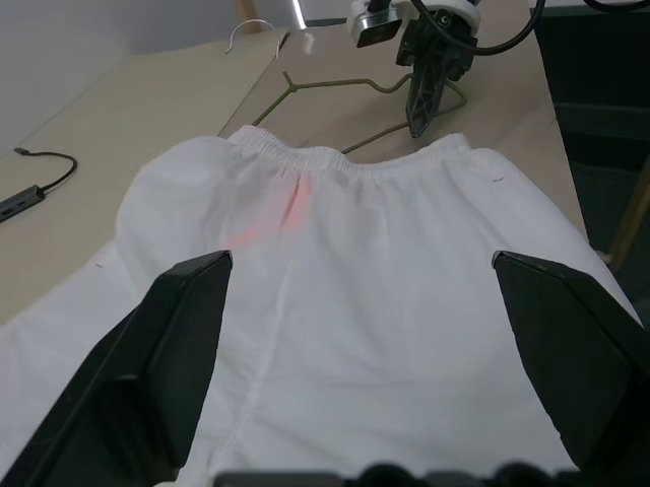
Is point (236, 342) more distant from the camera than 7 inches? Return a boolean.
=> true
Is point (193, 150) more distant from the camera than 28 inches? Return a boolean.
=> false
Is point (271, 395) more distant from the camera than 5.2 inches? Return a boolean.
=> true
